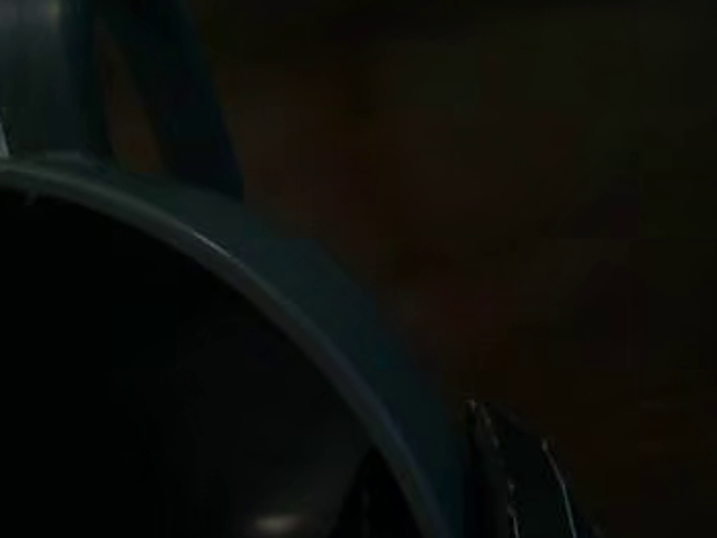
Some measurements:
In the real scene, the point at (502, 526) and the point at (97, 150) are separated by 5.6 cm, point to point.
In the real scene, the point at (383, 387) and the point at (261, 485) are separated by 6.5 cm, point to point.
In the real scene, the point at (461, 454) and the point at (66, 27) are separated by 5.9 cm, point to point.
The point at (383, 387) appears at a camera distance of 7.5 cm.
